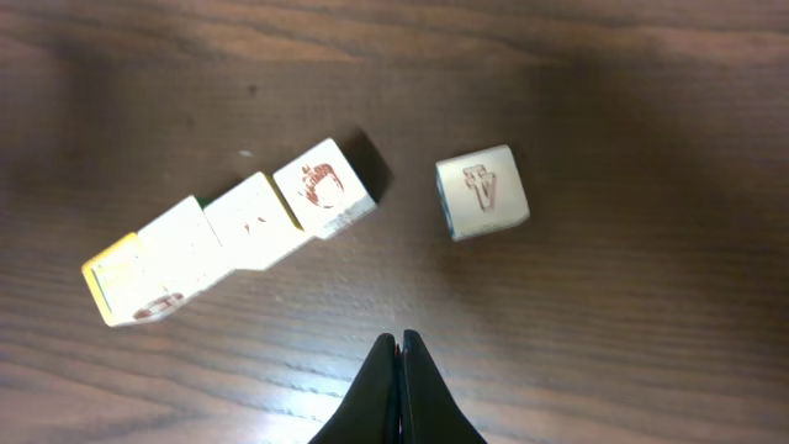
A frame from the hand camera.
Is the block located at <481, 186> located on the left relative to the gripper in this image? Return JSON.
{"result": false}

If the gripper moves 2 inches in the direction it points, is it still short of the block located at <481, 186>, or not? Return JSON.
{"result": true}

